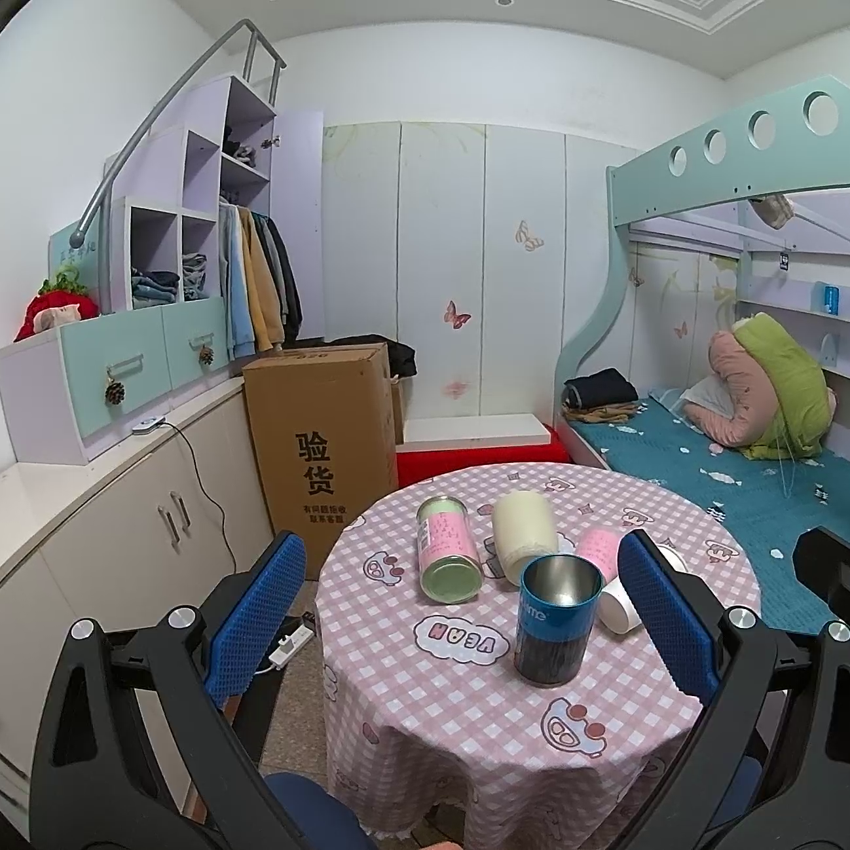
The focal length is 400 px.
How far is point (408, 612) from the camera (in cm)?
40.0
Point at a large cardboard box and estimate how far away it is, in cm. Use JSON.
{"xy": [317, 405], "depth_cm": 117.3}
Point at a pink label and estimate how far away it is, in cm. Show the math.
Location: (444, 535)
Opposite edges: (418, 545), (471, 535)
Span in the image = sqrt((471 - 418)^2 + (545 - 535)^2) = 54 px
Physical span ≈ 6.1 cm
Depth = focal length * physical span / span in the image = 400 * 6.1 / 54 = 45.2 cm
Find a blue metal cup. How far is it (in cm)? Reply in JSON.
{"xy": [560, 588], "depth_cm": 29.4}
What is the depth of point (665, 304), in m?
1.88
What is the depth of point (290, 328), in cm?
158.8
